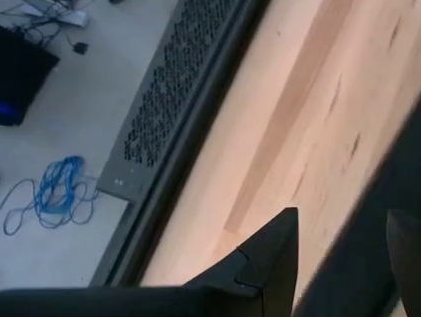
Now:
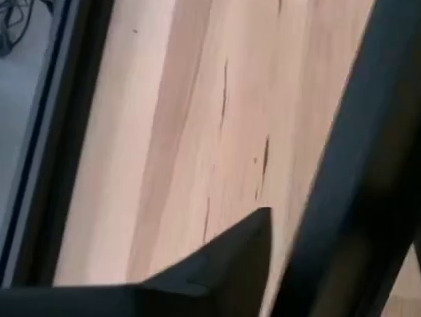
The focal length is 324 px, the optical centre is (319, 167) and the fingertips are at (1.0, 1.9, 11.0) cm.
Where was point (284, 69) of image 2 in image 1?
[383, 89]
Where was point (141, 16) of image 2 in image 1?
[285, 21]
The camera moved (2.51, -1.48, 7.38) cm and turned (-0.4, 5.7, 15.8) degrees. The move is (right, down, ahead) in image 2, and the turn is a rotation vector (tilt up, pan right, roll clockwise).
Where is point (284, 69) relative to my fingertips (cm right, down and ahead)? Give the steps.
Match in image 1: (383, 89)
Lens distortion: small
Without the rotation = (383, 89) rotated by (0.4, -5.7, -15.8) degrees = (327, 78)
Parallax in x = 327 - 284 = 43 px
Pixels from centre = 327 - 319 = 8 px
Depth = (focal length · move right - pixels from centre · move ahead) / parallax = (324 · 2.51 - 8 · 7.38) / 43 = (813.24 - 59.04) / 43 = 754.2 / 43 = 17.5 cm
Right of the camera = (x - centre x) · depth / focal length = (284 - 319) · 17.5 / 324 = -1.9 cm
Down from the camera = (y - centre y) · depth / focal length = (69 - 167) · 17.5 / 324 = -5.3 cm
From the fingertips = (right, down, depth) - fingertips = (-1.9, -5.3, 17.5) - (1.0, 1.9, 11.0) = (-2.9, -7.2, 6.5) cm
Between the fingers? no
